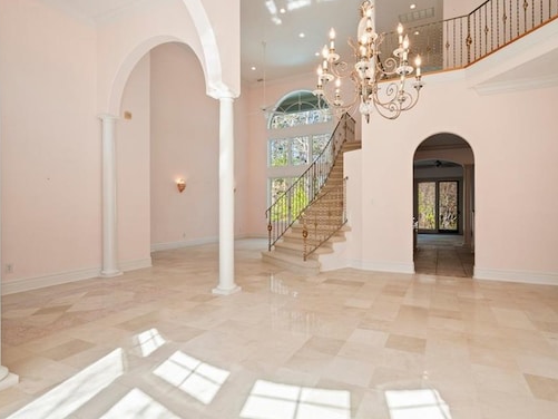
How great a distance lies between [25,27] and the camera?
17.2 feet

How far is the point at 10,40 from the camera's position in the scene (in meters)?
5.08

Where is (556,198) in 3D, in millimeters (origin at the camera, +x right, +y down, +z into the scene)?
(4745, -180, 5090)

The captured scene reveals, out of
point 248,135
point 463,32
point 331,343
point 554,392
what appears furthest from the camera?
point 248,135

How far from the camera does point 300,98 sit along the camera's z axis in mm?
12497

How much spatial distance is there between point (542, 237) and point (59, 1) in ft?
30.5

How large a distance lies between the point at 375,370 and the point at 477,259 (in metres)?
4.32

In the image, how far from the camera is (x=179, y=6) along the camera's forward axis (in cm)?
504

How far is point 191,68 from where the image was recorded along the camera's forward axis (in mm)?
10185

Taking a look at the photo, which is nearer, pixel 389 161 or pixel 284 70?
pixel 389 161

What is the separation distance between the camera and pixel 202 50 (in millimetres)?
4875

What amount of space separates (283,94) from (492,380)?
11815mm

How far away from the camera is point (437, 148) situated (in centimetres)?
918

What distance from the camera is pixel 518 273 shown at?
5.33 m

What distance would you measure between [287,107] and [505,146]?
882 centimetres

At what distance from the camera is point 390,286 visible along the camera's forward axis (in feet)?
16.6

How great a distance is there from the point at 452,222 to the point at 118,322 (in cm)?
1502

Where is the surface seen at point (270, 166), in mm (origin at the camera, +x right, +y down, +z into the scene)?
(-336, -1780, 12956)

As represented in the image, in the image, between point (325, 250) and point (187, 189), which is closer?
point (325, 250)

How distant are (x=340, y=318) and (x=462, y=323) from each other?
1378mm

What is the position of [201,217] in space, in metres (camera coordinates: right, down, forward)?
(-2.63, 0.29, 10.75)

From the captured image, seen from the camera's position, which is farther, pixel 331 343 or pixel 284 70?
pixel 284 70

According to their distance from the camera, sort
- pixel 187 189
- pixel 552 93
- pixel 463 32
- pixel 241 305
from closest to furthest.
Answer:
pixel 241 305 < pixel 552 93 < pixel 463 32 < pixel 187 189
